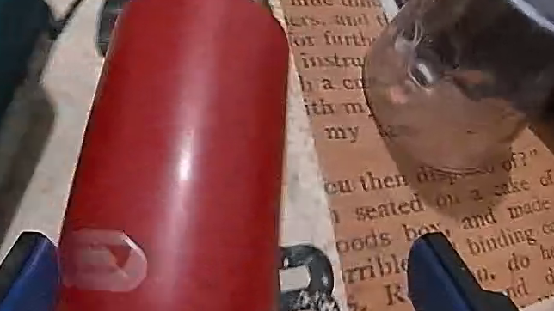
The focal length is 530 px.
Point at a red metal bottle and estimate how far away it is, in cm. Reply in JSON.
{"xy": [173, 213], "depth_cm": 12.1}
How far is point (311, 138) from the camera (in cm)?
20.2
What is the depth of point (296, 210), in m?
0.186
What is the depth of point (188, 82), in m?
0.141
